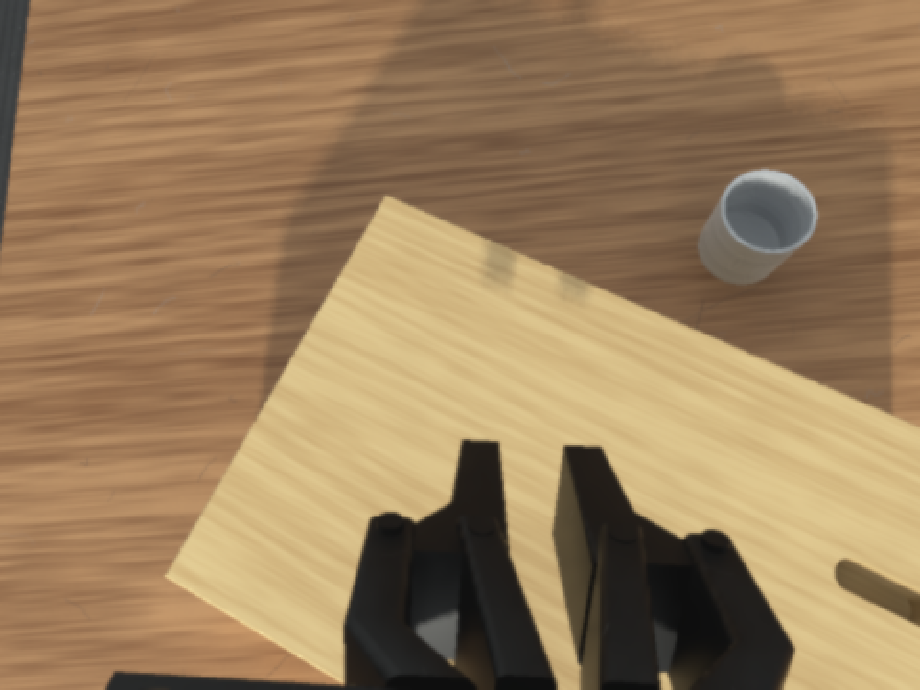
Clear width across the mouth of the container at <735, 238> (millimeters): 28mm
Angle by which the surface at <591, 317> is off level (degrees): 0 degrees
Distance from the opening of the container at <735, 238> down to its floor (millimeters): 26mm
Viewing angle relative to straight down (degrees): 17 degrees
